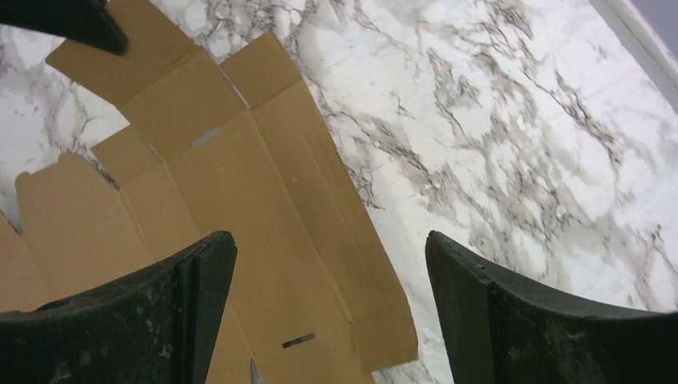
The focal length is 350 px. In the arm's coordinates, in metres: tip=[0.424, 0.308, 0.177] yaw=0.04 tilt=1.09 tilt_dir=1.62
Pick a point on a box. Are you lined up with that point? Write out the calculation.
Box: at (222, 162)
Going straight down, the gripper lands at: (337, 252)
Gap right in the image: about -0.093 m
Gap up in the image: about 0.073 m
Image right, in the arm's axes = (cos(yaw), sin(yaw)) = (cos(0.04), sin(0.04)) = (0.999, 0.040)
Image up, in the arm's axes = (-sin(yaw), cos(yaw)) = (-0.040, 0.999)
Move = gap right * image right + gap up * image up = -0.093 * (0.999, 0.040) + 0.073 * (-0.040, 0.999) = (-0.096, 0.069) m
Goal = tip + move = (0.424, 0.308) + (-0.096, 0.069) = (0.328, 0.377) m
Distance to move = sqrt((-0.096)^2 + 0.069^2) = 0.118 m
Lined up (within 0.02 m)? 0.118 >= 0.02, so no
